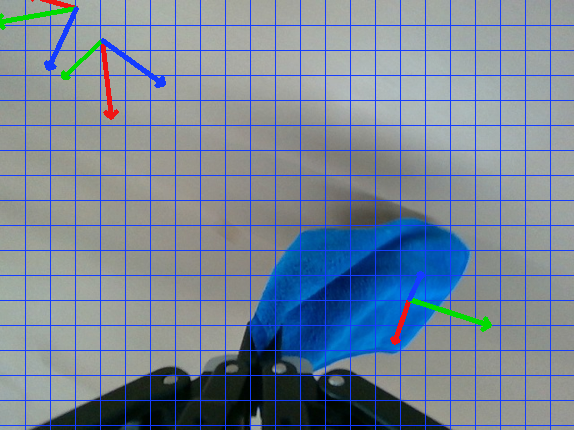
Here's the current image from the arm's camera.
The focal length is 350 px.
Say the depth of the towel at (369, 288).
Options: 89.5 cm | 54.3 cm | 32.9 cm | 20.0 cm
20.0 cm
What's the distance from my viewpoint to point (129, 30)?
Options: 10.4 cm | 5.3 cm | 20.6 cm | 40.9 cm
40.9 cm
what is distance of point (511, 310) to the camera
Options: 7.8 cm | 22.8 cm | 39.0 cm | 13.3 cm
39.0 cm
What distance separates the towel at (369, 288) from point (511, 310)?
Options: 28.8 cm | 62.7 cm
28.8 cm
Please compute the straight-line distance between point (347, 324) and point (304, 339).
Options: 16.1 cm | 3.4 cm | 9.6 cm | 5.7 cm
3.4 cm
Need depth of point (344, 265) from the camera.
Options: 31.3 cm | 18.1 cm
18.1 cm
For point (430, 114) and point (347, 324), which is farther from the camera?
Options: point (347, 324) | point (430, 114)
point (430, 114)
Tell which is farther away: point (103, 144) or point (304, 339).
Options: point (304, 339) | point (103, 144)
point (103, 144)
